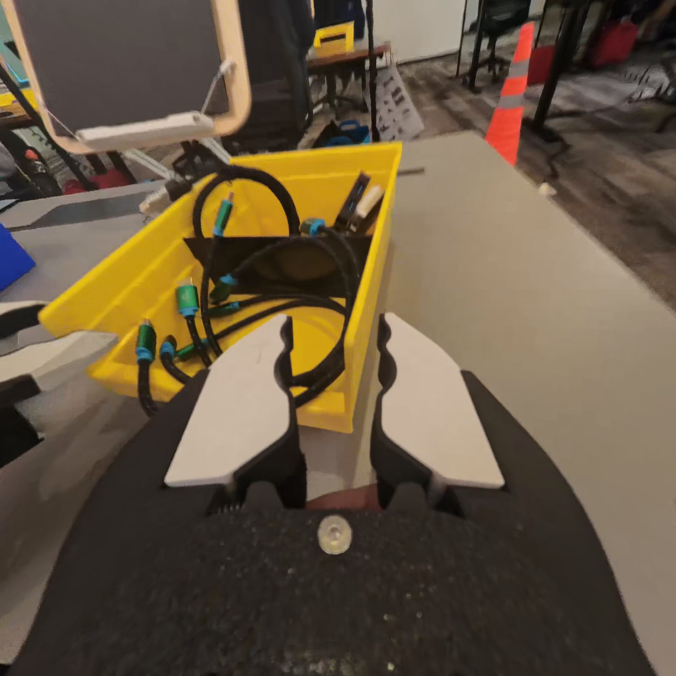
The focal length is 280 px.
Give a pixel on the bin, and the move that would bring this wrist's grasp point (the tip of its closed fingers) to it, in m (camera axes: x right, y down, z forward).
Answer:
(110, 278), offset (-0.178, -0.037, 0.079)

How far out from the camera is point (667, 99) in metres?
2.24

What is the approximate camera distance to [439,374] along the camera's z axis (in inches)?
3.56

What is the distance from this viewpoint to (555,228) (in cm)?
33.3

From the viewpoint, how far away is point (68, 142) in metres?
0.45

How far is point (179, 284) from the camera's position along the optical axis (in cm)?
27.8

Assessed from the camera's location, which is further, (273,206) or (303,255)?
(273,206)

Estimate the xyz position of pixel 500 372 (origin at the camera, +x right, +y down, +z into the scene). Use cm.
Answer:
(12.7, 2.7, 22.3)

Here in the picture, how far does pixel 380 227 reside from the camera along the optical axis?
0.659ft

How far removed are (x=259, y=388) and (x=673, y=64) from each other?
5.15 metres

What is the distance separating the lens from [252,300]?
1.013 ft

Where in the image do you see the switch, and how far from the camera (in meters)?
(353, 205), 0.290 meters

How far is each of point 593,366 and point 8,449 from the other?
39.1 centimetres

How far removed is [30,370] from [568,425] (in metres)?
0.33

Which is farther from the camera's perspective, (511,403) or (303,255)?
(303,255)

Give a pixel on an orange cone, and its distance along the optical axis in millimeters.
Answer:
(512, 95), 1386 millimeters

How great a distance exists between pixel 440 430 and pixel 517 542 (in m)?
0.03

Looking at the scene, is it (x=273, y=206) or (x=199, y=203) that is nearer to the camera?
(x=199, y=203)

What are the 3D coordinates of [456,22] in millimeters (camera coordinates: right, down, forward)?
(1942, -5153, 4636)

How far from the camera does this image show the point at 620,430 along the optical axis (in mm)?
183
